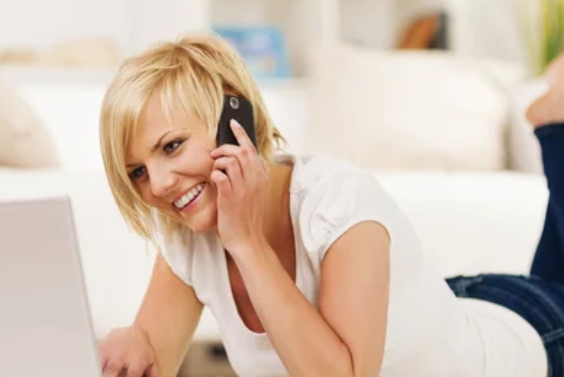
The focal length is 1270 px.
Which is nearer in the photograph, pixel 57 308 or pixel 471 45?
pixel 57 308

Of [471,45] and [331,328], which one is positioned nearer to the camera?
[331,328]

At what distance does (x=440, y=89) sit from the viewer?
10.9 feet

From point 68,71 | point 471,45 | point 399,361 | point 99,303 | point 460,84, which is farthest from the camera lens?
point 471,45

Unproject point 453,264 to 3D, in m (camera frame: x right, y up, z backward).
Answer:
(0.34, -0.15, -2.58)

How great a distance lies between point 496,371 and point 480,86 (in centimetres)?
179

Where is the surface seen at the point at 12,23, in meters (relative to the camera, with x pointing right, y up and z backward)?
(-0.97, 0.59, -4.58)

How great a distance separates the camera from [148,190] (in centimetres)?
145

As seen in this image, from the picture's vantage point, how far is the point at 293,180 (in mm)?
1534

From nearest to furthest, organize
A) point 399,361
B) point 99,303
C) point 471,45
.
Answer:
point 399,361
point 99,303
point 471,45

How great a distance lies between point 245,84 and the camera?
1.47 meters

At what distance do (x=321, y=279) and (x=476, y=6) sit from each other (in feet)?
12.4

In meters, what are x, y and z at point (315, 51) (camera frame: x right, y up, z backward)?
(0.09, 0.37, -3.48)

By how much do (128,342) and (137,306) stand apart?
0.91m

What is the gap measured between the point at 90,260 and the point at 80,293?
123 cm

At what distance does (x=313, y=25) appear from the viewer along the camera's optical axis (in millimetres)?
4612

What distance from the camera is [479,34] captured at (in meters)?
5.01

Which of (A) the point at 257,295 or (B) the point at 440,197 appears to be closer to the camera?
(A) the point at 257,295

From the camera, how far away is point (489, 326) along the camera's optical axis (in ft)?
5.58

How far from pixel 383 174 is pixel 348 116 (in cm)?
53

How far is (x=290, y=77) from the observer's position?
4693 mm

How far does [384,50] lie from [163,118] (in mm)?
3642

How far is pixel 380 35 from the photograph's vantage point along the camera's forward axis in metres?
5.00
